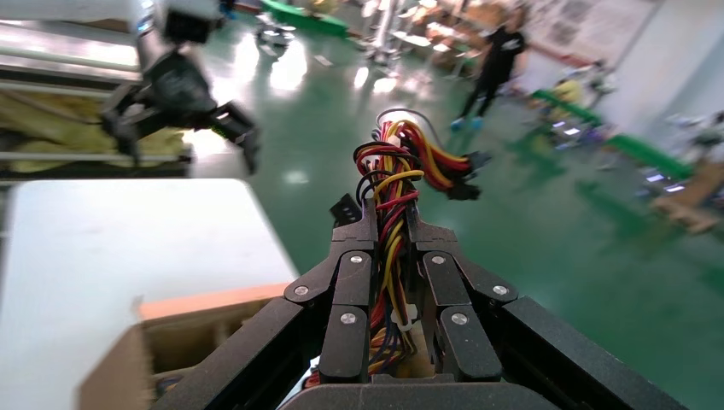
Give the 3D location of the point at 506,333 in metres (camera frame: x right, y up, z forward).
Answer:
(0.036, -0.032, 0.094)

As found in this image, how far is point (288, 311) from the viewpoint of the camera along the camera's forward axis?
0.093 m

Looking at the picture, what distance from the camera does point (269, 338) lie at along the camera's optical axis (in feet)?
0.275

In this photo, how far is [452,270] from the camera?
108 mm

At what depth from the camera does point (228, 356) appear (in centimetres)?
7.9

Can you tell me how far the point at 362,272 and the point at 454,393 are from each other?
0.047 meters

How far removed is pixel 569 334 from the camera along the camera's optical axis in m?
0.084

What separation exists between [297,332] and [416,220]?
6.5cm

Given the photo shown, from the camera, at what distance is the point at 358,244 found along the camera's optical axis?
0.123m

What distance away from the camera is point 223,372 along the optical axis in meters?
0.075

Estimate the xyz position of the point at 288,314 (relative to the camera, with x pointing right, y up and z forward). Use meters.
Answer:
(-0.019, -0.026, 0.092)

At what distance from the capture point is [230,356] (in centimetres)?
7.9

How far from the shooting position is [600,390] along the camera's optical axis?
7.2cm

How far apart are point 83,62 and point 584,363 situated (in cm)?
114.9

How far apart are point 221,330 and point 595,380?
52.8 centimetres

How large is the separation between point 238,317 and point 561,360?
1.684 ft

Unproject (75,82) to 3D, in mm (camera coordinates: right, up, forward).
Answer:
(-704, 309, 898)

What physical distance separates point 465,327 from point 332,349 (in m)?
0.031
